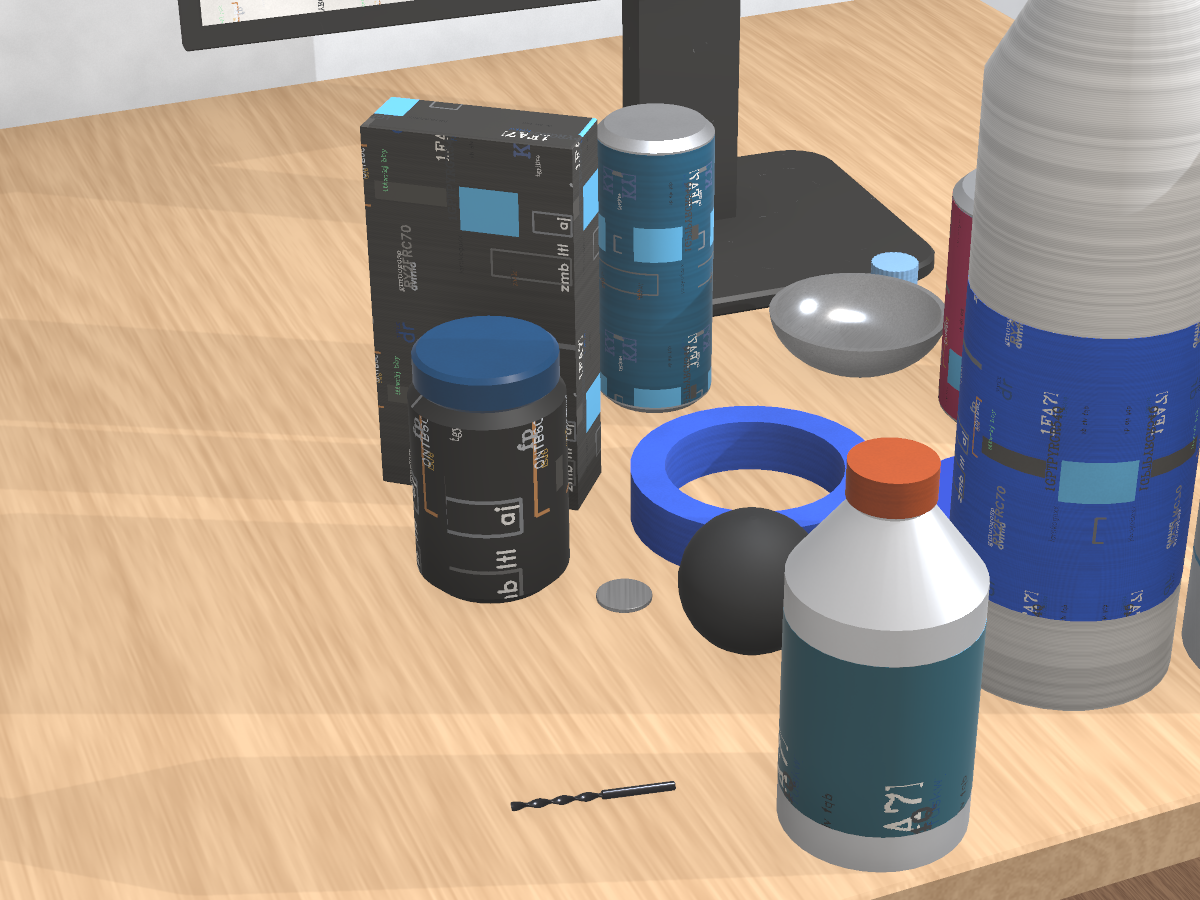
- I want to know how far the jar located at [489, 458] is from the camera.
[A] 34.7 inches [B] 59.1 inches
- A
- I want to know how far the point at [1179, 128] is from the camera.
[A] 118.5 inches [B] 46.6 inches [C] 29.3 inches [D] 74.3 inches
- C
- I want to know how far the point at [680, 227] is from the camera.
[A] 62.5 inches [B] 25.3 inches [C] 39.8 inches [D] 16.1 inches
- C
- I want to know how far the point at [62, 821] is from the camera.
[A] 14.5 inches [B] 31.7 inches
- B
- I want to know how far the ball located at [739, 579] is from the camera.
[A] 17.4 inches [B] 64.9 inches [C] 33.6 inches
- C
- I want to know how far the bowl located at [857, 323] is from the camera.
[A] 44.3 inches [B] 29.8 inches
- A
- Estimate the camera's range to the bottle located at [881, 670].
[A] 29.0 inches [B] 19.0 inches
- A
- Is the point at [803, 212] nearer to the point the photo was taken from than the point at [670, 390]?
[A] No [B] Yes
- A
